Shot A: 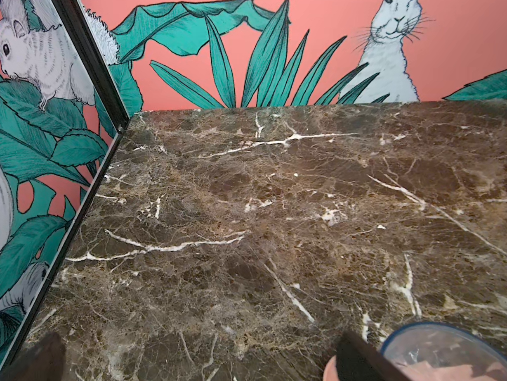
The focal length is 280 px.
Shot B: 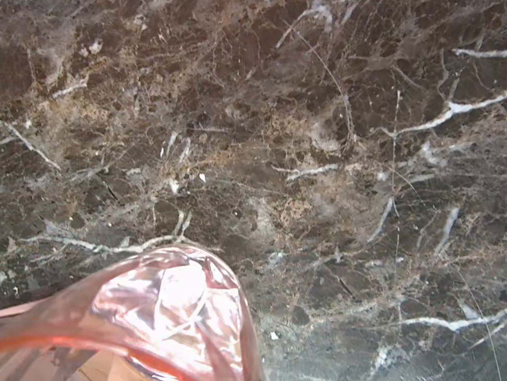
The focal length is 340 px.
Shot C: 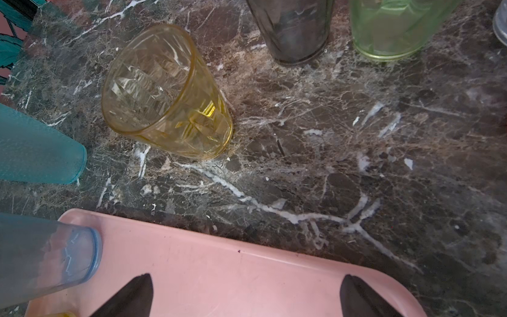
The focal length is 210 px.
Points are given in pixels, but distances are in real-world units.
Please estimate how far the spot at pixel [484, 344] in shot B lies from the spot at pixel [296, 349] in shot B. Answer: 0.158 m
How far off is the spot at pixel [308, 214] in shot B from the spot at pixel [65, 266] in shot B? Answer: 0.261 m
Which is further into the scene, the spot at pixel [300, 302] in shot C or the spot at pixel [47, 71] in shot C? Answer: the spot at pixel [47, 71] in shot C
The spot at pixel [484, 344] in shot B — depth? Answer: 0.276 m
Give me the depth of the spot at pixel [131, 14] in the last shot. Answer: 0.351 m
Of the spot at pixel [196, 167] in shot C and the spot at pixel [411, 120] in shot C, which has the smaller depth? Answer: the spot at pixel [411, 120] in shot C
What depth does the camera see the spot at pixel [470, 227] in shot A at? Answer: 0.419 m
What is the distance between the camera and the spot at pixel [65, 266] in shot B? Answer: 0.364 m
